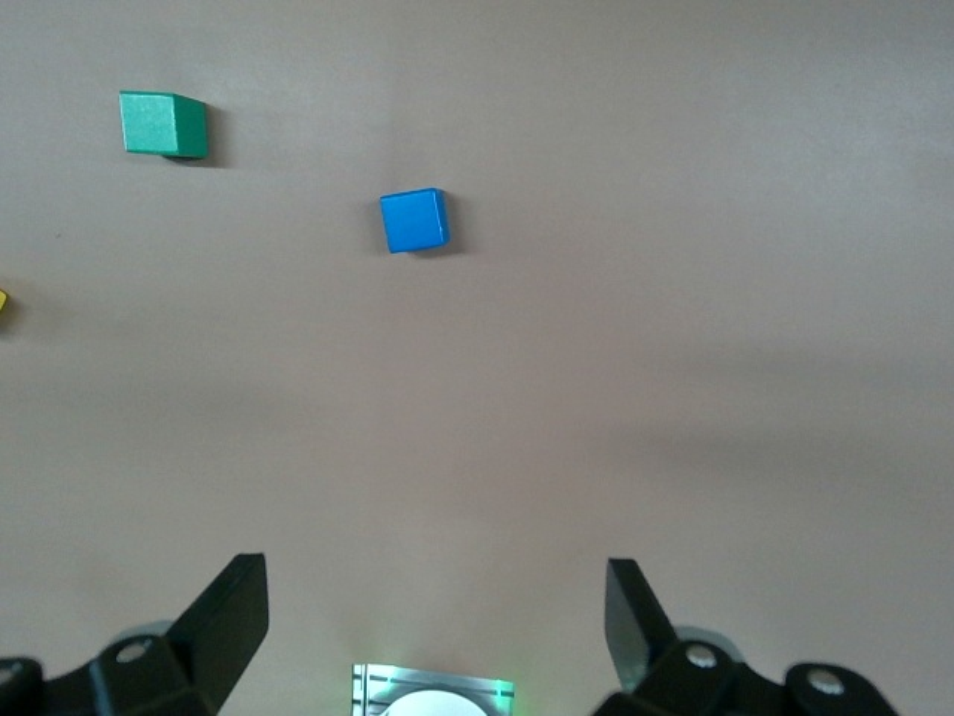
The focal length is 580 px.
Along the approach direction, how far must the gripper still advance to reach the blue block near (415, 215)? Around 14.0in to go.
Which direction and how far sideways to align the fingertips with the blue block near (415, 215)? That's 1.7in left.
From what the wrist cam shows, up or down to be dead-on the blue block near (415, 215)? Go up.
